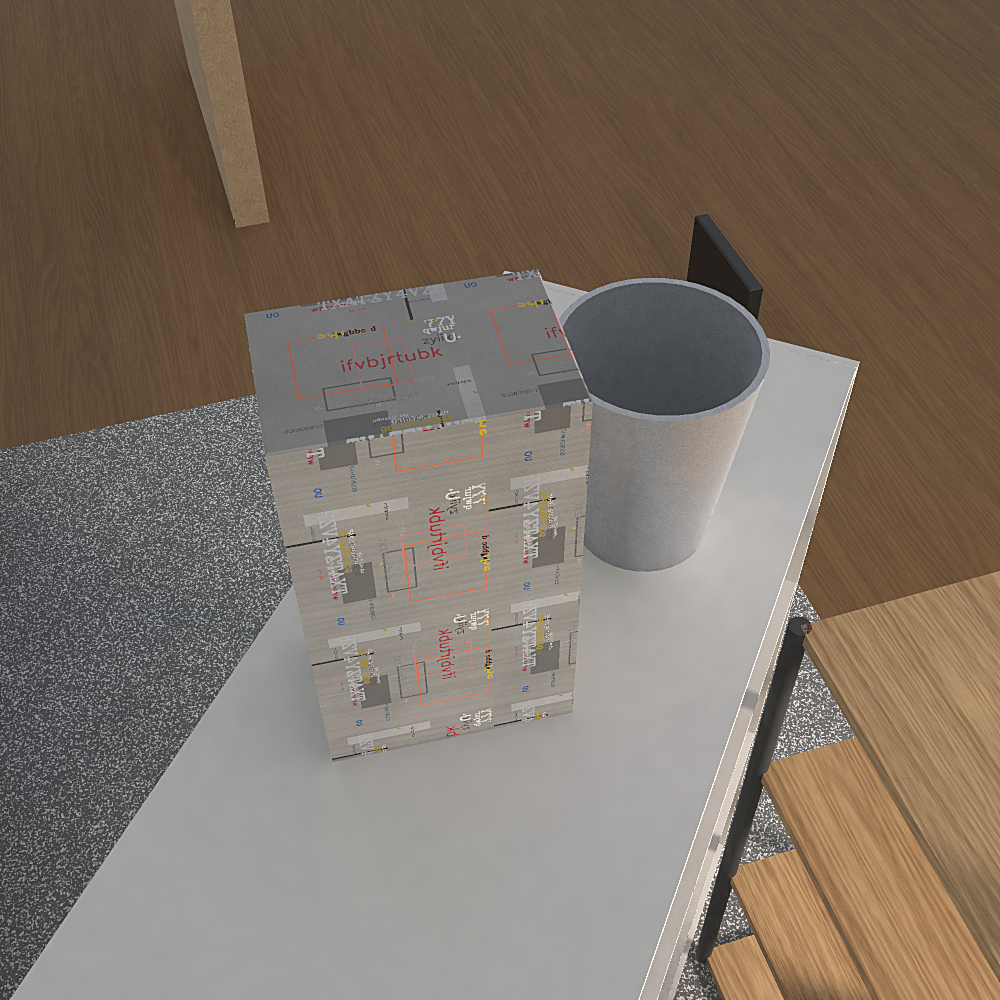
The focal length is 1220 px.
Q1. How far from the camera would you say the spot at pixel (553, 536) is? A rough figure will do.
A1. 16 in.

Q2. Need depth of the box at (429, 503) from the camera. A rough figure will do.
A2. 15 in.

Q3. Which has the larger distance to the camera, the spot at pixel (725, 992) or the cup at (664, 374)?
A3. The spot at pixel (725, 992).

Q4. Please report the distance between the lens and the spot at pixel (619, 400). A rough figure will do.
A4. 21 in.

Q5. What's the depth to the spot at pixel (38, 310)? A rough figure will do.
A5. 110 in.

Q6. How far does the box at (429, 503) sit from the cup at (664, 374)? A rough figure will do.
A6. 8 in.

Q7. Is the spot at pixel (343, 273) less than 200 in away from where the picture was taken?
A7. Yes.

Q8. Find the real distance, not the image one, between the spot at pixel (619, 400) and the spot at pixel (725, 992). A rough figure will do.
A8. 23 in.

